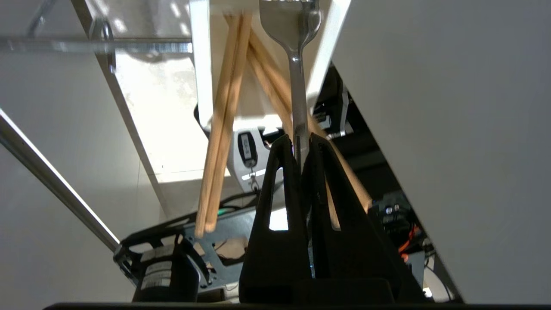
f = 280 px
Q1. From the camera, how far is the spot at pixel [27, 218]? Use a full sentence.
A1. In this image, the depth of the spot at pixel [27, 218] is roughly 37.6 centimetres.

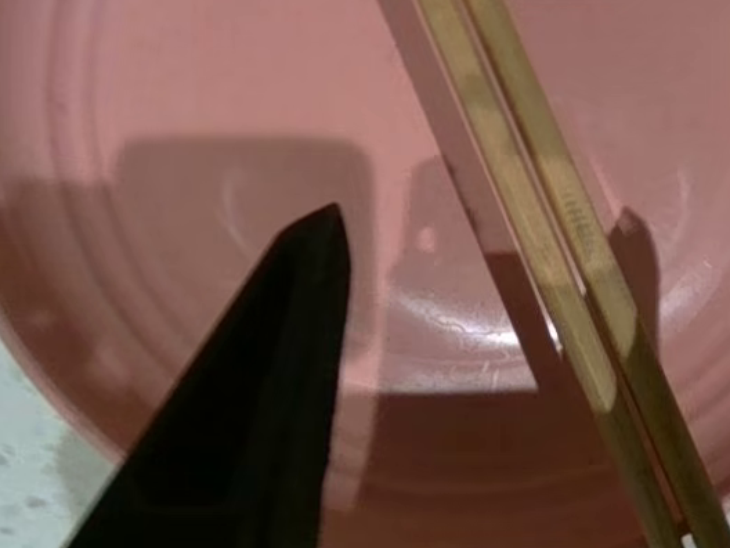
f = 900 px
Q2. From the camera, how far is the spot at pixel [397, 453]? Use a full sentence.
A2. In this image, the depth of the spot at pixel [397, 453] is roughly 18.1 centimetres.

